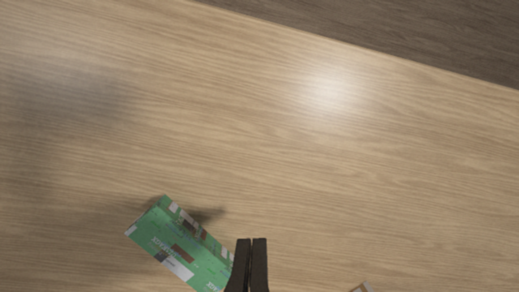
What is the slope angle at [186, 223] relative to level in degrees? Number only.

90

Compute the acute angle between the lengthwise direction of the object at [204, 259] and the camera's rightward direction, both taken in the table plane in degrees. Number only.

49

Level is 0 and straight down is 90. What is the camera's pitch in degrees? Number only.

76

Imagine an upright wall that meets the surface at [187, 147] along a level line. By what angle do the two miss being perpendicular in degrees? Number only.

0

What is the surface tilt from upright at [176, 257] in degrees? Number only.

90

